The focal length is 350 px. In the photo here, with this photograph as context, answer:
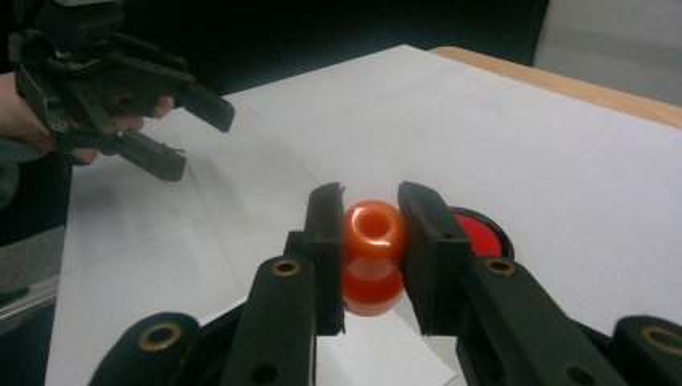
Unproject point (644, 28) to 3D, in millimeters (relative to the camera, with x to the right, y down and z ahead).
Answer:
(1097, -594, 1256)

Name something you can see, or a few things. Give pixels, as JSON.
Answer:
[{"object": "orange stamp", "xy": [370, 259]}]

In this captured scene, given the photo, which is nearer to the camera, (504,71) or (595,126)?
(595,126)

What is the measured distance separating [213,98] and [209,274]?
13.5 cm

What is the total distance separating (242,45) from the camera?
0.521 meters

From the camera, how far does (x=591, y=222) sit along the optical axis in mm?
235

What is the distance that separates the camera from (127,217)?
0.290 metres

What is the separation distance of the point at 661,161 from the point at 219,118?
0.356m

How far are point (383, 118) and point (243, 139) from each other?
154 millimetres

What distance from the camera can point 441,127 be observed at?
35.5 cm

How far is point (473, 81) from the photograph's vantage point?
44.0cm

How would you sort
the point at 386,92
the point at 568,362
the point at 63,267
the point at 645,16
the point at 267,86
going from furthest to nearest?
the point at 645,16
the point at 267,86
the point at 386,92
the point at 63,267
the point at 568,362

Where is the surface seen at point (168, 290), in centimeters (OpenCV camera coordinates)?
(-11.2, 6.4, 22.6)

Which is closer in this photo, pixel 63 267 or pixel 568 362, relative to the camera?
pixel 568 362

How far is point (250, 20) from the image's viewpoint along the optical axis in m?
0.518

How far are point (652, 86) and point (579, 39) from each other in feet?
1.041

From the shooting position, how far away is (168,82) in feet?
0.873

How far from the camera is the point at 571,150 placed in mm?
303
